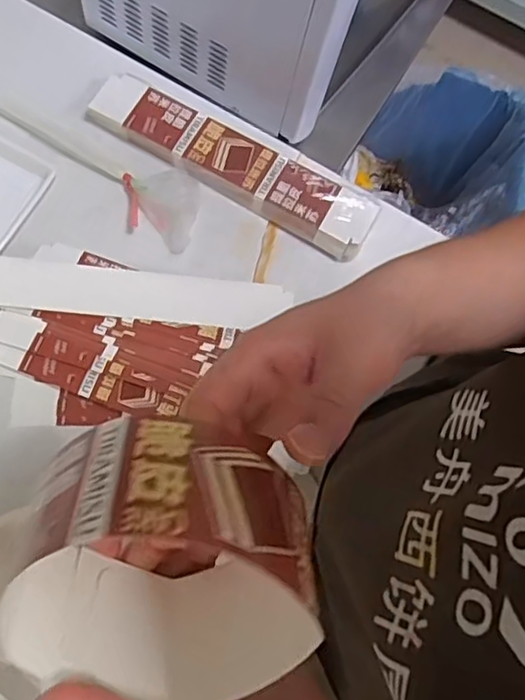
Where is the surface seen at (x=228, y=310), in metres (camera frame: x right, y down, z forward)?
(-0.040, -0.046, 0.670)

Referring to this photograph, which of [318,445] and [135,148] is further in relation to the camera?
[135,148]

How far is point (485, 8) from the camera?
4.949 feet

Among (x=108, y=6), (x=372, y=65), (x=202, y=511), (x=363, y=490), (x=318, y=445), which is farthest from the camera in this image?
(x=372, y=65)

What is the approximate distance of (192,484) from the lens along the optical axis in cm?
21.8

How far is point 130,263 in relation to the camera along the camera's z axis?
68.4cm

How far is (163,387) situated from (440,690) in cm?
37.6

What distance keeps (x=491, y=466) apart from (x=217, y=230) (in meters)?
0.423

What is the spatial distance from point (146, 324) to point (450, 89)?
0.788m

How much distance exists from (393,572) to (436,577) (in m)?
0.032

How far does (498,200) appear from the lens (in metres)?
1.095

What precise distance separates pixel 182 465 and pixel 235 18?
0.545 metres

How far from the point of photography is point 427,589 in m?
0.351

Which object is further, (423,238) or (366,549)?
(423,238)

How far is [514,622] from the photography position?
302 mm

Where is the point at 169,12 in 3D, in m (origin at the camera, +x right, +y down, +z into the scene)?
(-0.104, -0.375, 0.644)

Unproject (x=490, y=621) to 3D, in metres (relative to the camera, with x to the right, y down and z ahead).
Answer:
(0.102, 0.121, 0.314)

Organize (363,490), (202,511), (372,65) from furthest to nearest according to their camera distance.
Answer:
(372,65)
(363,490)
(202,511)

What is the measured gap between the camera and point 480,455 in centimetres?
36.1

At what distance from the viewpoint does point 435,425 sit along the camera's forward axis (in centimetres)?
40.6

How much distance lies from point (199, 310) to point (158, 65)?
32.3 centimetres

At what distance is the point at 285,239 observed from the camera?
70.5cm

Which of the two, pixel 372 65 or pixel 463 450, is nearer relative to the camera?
pixel 463 450
